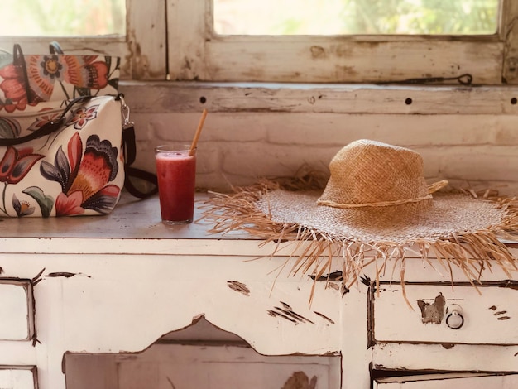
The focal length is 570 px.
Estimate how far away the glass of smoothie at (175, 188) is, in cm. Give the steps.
Endpoints: (175, 144), (175, 222)
True size ≈ 13.8 cm
Size in pixels = 222 - 144 = 78 px
Distance = focal length × true size / size in pixels = 570 × 13.8 / 78 = 100.8 cm
